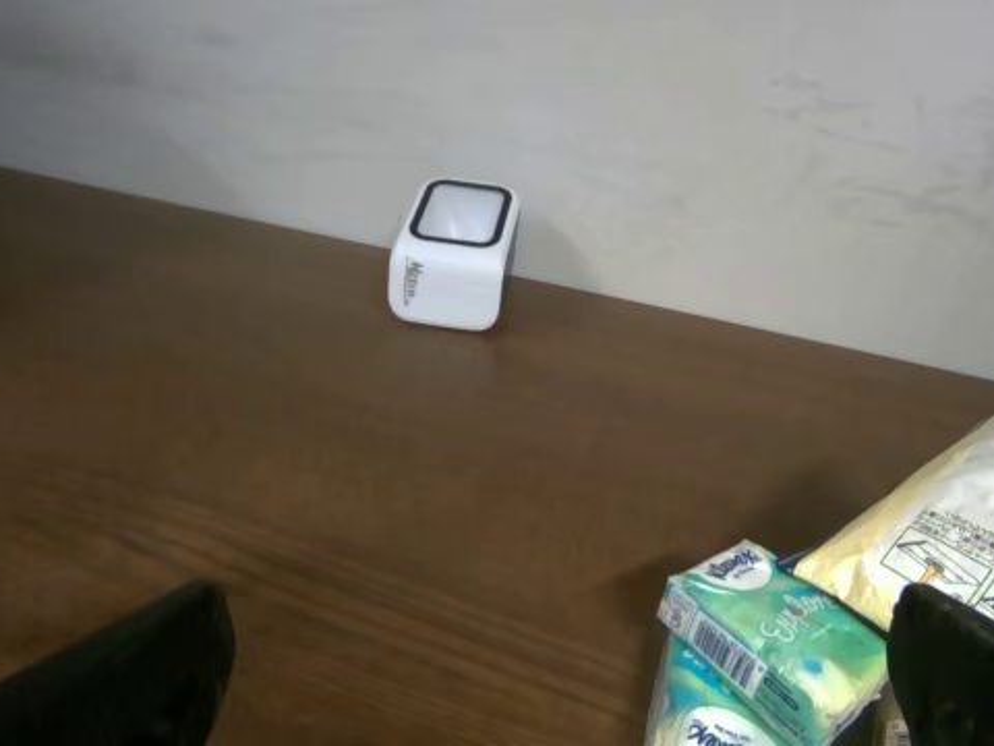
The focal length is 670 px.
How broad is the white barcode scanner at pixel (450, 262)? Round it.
9 centimetres
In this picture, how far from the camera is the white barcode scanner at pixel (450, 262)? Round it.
53 centimetres
